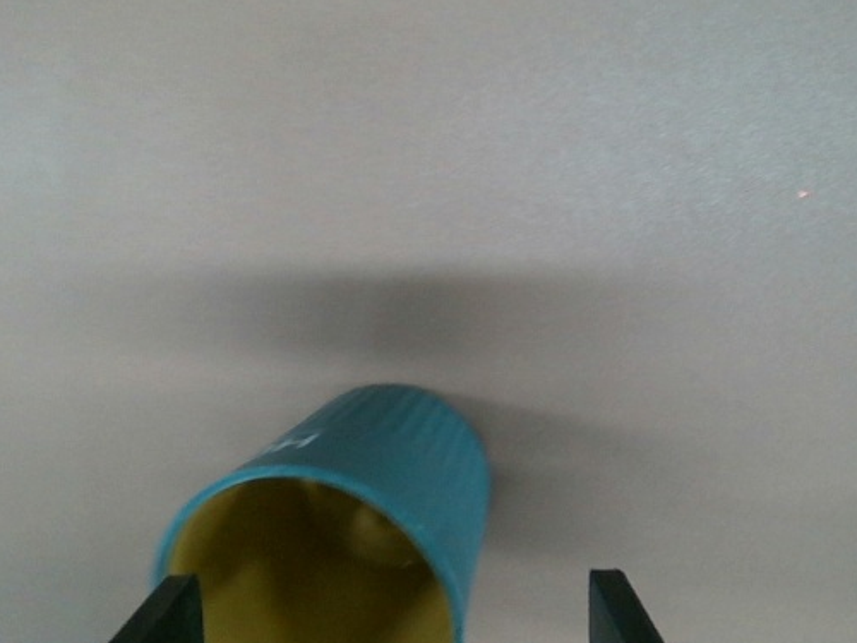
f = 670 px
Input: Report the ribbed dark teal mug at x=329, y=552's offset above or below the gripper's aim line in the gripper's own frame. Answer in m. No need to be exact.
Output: 0.03 down
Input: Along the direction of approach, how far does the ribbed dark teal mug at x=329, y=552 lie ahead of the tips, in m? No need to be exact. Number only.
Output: 0.09
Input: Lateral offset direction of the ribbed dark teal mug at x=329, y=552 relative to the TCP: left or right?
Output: left
